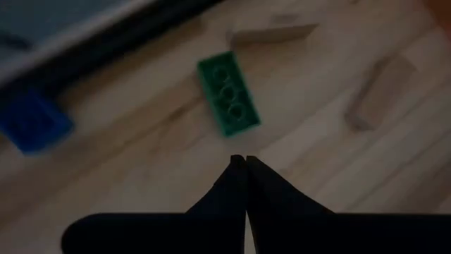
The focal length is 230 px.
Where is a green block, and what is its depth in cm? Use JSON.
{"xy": [229, 98], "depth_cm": 18.0}
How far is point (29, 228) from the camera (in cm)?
17.2
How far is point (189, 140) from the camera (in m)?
0.19
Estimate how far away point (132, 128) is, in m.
0.19
